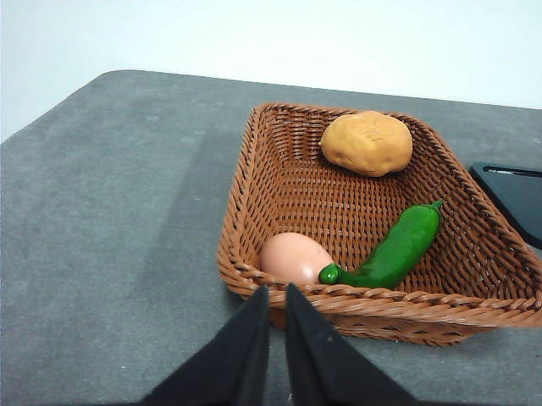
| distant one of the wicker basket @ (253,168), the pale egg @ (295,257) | The wicker basket. |
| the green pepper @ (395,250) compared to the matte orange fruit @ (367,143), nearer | The green pepper. |
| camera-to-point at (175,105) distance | 57.7 centimetres. |
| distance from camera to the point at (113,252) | 29.8 centimetres. |
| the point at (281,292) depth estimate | 19.9 centimetres. |
